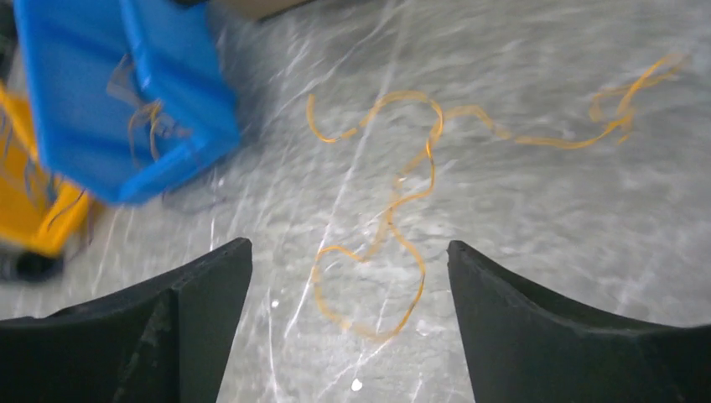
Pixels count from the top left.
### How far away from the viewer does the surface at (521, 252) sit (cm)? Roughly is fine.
27 cm

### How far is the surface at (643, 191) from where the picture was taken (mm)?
246 mm

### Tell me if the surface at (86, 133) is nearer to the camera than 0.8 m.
Yes

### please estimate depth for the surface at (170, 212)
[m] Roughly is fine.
0.42 m

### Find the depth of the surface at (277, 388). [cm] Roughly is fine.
34 cm

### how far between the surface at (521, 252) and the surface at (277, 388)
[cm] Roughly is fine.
25 cm

